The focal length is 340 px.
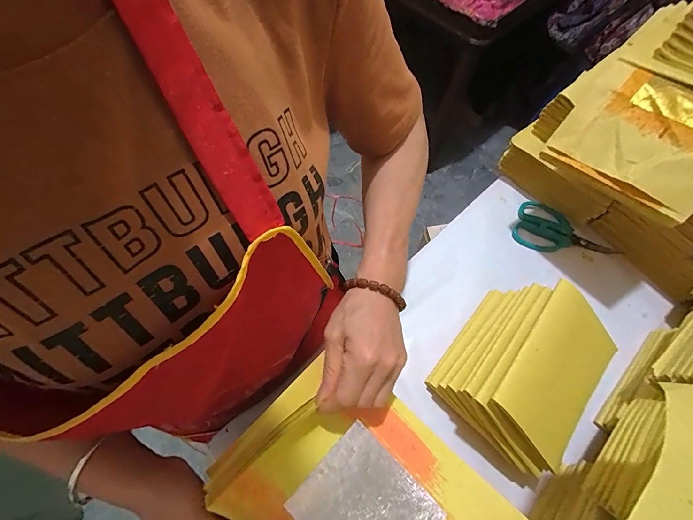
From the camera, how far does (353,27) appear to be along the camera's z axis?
0.22 meters

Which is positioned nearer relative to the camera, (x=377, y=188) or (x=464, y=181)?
(x=377, y=188)

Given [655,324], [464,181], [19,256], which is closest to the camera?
[19,256]

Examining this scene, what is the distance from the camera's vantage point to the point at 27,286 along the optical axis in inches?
5.46

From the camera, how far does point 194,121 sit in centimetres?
15.3

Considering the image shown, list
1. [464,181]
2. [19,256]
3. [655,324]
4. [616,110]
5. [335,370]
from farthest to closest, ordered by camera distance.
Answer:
[464,181] > [655,324] > [616,110] > [335,370] > [19,256]

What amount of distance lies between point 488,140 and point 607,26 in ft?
2.26

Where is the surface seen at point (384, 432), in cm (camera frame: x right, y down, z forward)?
(3.5, 16.0, 31.0)

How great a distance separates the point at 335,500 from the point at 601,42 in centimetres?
168.4

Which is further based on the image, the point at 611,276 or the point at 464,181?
the point at 464,181

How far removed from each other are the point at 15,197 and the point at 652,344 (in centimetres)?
63.5

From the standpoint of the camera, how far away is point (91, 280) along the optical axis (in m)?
0.15

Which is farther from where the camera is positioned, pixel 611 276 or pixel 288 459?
pixel 611 276

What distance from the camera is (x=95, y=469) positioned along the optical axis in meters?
0.26

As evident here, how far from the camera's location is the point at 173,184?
163 millimetres

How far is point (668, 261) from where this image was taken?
46.6 centimetres

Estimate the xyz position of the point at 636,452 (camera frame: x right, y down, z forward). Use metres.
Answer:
(0.260, 0.173, 0.301)

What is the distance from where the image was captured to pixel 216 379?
0.24m

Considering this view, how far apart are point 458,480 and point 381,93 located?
13.31 inches

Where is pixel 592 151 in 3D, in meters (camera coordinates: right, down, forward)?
(0.283, -0.125, 0.386)

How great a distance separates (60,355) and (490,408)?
1.083 ft

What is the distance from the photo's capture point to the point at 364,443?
0.31 meters
